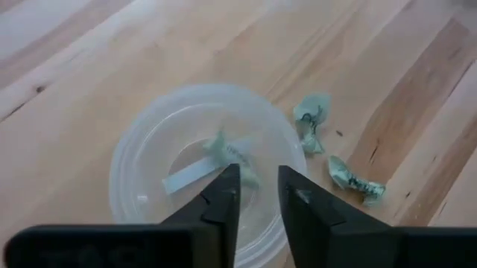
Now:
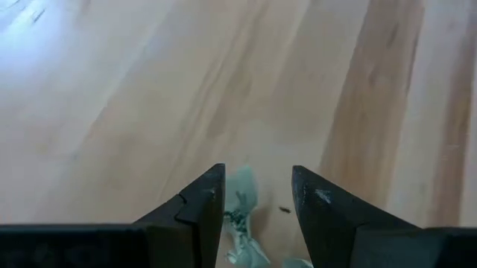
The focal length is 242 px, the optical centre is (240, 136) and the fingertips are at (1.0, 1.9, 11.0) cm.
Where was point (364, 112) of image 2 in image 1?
[413, 97]
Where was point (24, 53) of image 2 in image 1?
out of view
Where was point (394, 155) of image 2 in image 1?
[423, 130]
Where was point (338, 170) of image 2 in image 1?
[382, 124]
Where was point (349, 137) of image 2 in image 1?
[397, 107]
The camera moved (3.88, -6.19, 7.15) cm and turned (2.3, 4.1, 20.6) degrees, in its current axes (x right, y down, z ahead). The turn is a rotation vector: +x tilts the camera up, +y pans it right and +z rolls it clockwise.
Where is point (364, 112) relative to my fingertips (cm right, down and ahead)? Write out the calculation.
In image 1: (413, 97)
Lens distortion: small
Without the rotation = (413, 97) rotated by (-2.3, -4.1, -20.6) degrees = (366, 56)
Disparity in y = 56 - 112 = -56 px
Pixels from centre = 56 - 136 = -80 px
Depth = (focal length * move down - pixels from centre * move ahead) / disparity = (242 * (-6.19) - (-80) * 7.15) / (-56) = (-1497.98 - (-572)) / (-56) = -925.98 / (-56) = 16.5 cm
Right of the camera = (x - centre x) * depth / focal length = (364 - 240) * 16.5 / 242 = 8.5 cm
Down from the camera = (y - centre y) * depth / focal length = (112 - 136) * 16.5 / 242 = -1.6 cm
From the fingertips = (right, down, depth) - fingertips = (8.5, -1.6, 16.5) - (1.0, 1.9, 11.0) = (7.5, -3.5, 5.5) cm
Between the fingers? no
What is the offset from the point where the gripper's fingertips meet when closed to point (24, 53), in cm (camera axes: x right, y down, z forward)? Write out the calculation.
In image 1: out of view, so can't triangulate
Depth by eye ~ 15.3 cm
Right of the camera ~ -13.8 cm
Down from the camera ~ -5.3 cm
From the fingertips = (right, down, depth) - fingertips = (-13.8, -5.3, 15.3) - (1.0, 1.9, 11.0) = (-14.8, -7.2, 4.3) cm
Between the fingers? no
